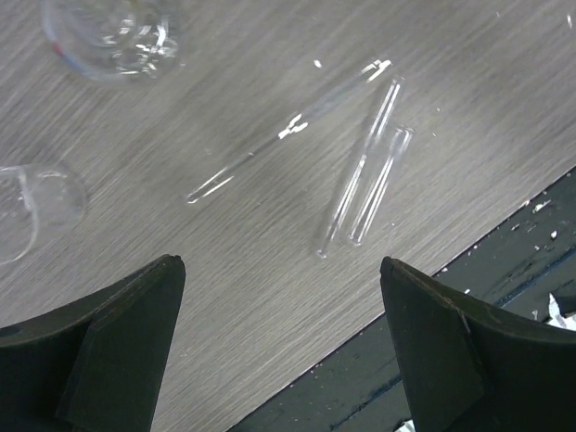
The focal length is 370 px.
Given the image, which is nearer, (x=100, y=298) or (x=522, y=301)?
(x=100, y=298)

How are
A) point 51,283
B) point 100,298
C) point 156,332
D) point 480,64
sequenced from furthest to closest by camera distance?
point 51,283, point 480,64, point 156,332, point 100,298

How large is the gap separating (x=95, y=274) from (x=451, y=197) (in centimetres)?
29.1

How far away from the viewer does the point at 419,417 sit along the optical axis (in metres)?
0.107

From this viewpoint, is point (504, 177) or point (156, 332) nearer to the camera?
point (156, 332)

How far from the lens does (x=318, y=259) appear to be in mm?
295

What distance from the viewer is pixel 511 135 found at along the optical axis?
0.280 metres

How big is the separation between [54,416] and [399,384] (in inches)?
12.32

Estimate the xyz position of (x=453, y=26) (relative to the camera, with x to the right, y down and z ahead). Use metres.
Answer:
(0.119, -0.137, 0.261)

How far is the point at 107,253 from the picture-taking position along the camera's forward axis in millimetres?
286

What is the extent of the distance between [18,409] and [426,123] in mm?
281

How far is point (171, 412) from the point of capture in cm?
32.1

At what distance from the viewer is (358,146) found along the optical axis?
277 millimetres

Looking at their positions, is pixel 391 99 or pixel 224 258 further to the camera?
pixel 224 258

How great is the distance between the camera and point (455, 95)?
0.891 feet

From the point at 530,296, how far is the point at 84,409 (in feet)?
1.124

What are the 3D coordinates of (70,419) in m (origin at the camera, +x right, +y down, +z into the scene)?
(-0.043, 0.041, 0.071)

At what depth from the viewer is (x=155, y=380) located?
11.7 centimetres

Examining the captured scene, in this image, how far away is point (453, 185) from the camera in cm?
28.7

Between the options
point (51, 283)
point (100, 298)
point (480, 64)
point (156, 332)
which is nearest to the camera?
point (100, 298)

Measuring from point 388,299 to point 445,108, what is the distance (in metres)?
0.194

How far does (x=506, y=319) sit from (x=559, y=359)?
32 millimetres

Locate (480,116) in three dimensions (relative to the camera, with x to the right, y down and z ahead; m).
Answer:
(0.146, -0.076, 0.276)
